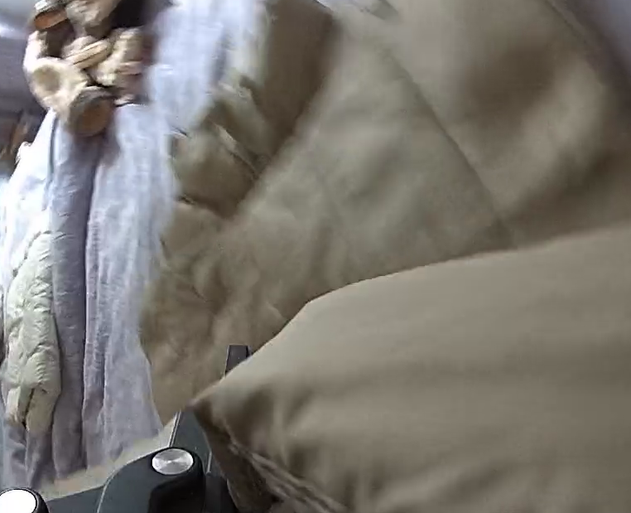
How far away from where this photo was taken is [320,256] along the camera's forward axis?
0.344 m

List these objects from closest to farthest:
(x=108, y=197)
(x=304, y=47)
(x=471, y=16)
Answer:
1. (x=471, y=16)
2. (x=304, y=47)
3. (x=108, y=197)

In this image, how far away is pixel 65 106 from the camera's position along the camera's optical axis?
905mm

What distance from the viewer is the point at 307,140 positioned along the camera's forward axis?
374mm

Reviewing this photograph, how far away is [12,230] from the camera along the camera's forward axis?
1.420 meters

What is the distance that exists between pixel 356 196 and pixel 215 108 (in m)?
0.196

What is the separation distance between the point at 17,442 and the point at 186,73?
0.864 metres

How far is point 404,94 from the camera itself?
301 millimetres

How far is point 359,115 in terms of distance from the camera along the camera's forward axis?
0.325 metres

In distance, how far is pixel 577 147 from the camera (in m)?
0.224

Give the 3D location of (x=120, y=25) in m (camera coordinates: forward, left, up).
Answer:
(0.855, 0.366, 0.442)

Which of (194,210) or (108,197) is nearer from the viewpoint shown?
(194,210)

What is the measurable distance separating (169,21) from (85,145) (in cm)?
35.8

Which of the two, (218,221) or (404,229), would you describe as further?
(218,221)

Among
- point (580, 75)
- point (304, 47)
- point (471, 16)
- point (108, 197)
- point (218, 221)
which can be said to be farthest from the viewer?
point (108, 197)

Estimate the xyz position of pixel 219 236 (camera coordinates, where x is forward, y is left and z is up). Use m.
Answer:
(0.474, 0.090, 0.018)

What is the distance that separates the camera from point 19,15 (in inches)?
66.31

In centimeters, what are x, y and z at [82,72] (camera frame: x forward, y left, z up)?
(91.8, 47.0, 37.5)

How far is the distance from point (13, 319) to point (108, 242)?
1.267 feet

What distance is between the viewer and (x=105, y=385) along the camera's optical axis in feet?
2.592

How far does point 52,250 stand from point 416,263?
0.869 m

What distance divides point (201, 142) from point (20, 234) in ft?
3.728

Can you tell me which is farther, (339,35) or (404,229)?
(339,35)
